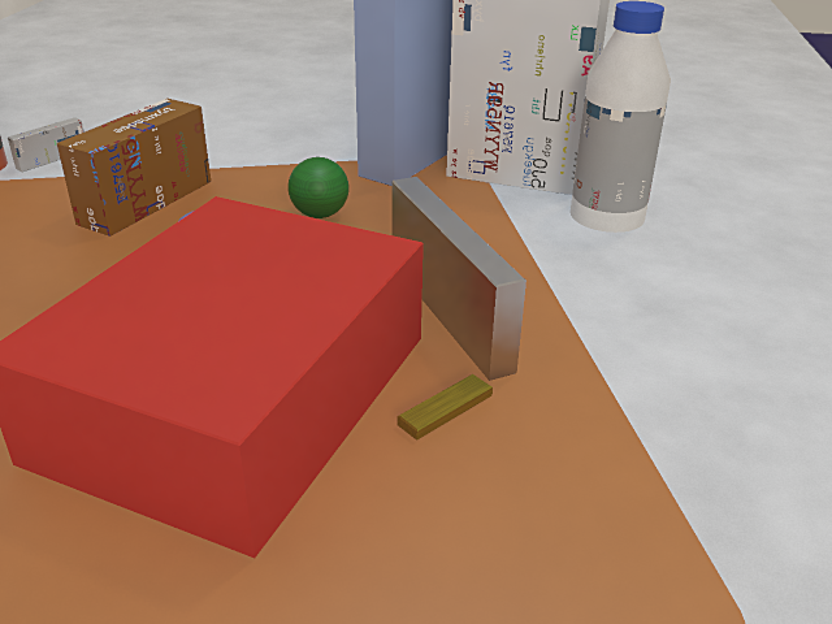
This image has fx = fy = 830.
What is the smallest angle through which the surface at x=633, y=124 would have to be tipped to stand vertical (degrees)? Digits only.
0
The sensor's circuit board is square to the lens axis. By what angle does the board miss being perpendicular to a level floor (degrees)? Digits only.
33
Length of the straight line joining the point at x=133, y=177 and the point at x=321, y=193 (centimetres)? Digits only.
13
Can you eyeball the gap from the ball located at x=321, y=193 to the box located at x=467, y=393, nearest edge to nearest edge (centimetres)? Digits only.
20
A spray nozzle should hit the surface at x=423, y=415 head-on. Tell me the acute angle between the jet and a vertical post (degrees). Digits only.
0
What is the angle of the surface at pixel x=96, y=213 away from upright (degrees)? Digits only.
0
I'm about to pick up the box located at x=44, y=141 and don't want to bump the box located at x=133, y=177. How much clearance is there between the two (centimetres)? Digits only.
10
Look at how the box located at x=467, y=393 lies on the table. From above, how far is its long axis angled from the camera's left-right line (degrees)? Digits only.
42
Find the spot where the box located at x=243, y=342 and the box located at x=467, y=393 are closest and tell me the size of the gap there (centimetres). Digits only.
2
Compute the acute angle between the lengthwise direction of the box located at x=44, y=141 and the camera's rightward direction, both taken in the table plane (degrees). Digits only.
50
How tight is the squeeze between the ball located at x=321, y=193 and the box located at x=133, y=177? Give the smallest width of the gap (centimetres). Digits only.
8
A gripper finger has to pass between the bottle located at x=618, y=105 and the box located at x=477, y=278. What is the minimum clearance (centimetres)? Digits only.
13
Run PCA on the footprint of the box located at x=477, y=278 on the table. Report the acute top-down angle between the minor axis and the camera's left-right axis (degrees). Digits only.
24
